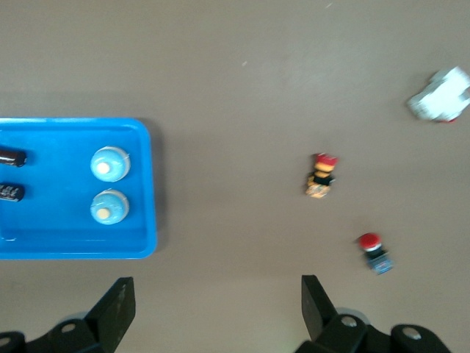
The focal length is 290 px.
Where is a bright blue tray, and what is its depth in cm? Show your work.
Pixel: (51, 224)
Edge pixels: (77, 118), (78, 258)
Size in the image = √((78 − 77)² + (258 − 118)²) = 140 px
True size ≈ 26.0 cm
Distance from the camera = focal length × true size ÷ size in the image = 290 × 26.0 ÷ 140 = 53.9 cm
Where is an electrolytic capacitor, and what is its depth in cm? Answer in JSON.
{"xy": [10, 193], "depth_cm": 50.4}
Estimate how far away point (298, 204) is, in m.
0.55
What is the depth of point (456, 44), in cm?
48.9
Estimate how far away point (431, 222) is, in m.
0.57
